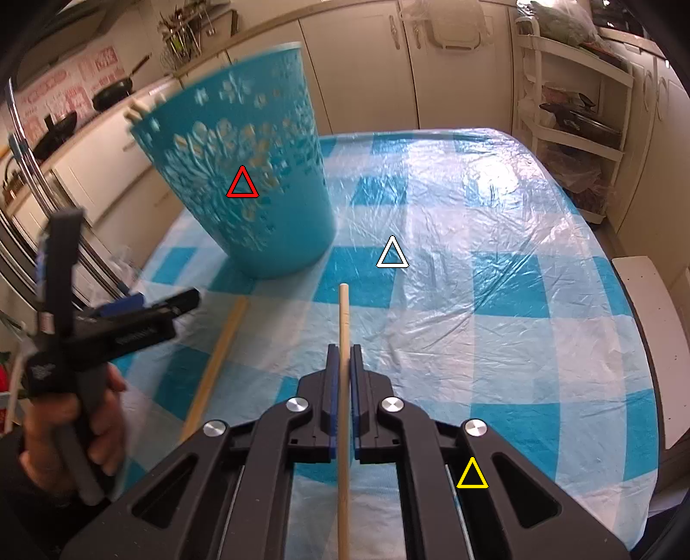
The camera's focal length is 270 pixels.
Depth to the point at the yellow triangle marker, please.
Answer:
About 5.0 centimeters.
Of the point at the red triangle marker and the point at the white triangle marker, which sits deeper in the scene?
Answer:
The point at the white triangle marker.
